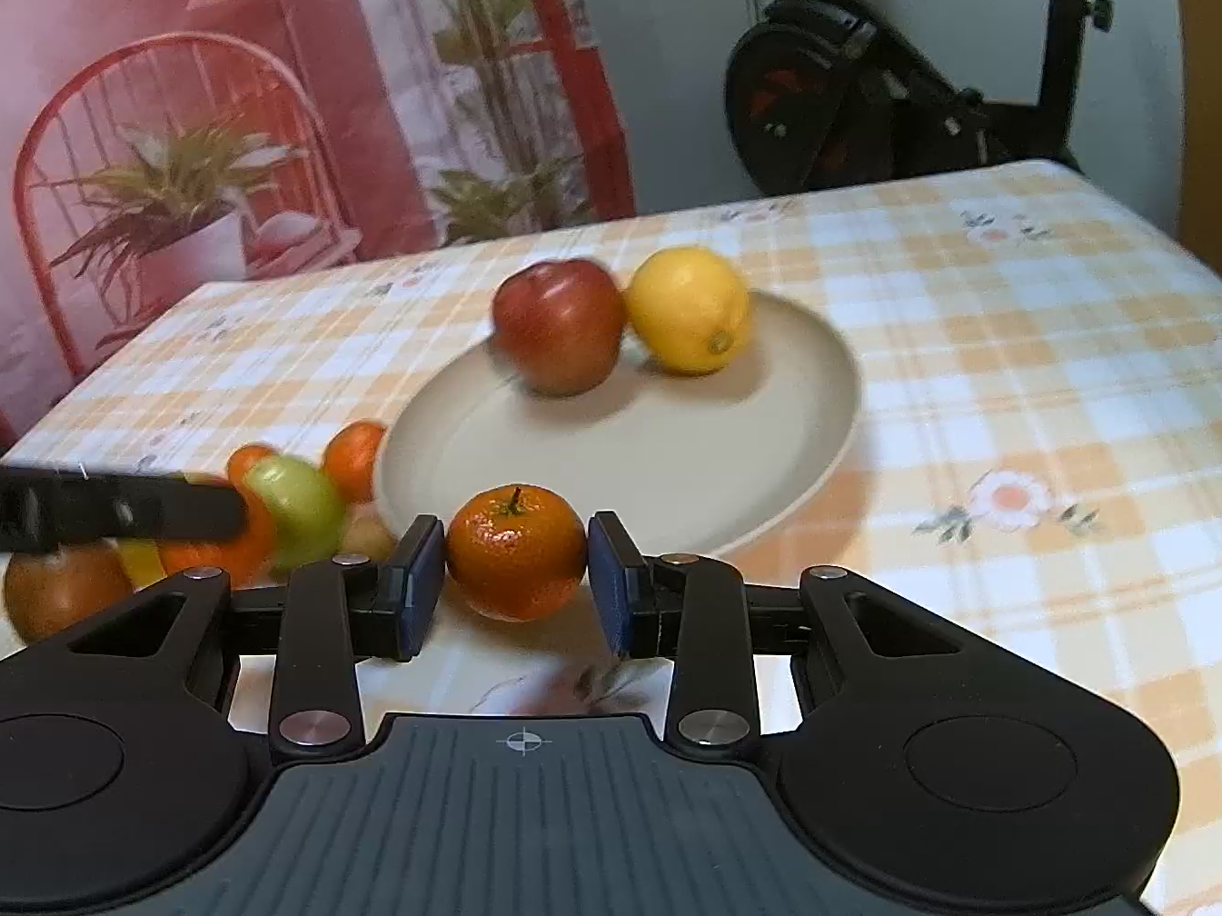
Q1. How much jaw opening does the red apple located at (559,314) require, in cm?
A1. approximately 5.7 centimeters

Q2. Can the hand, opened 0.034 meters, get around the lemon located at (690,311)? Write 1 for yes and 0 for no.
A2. 0

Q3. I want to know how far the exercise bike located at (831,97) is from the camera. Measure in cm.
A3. approximately 110.7 centimeters

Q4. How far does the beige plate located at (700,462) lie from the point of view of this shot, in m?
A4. approximately 0.249 meters

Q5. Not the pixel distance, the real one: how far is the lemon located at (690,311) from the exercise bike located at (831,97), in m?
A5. approximately 1.102 meters

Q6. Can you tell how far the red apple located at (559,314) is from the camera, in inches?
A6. approximately 11.1 inches

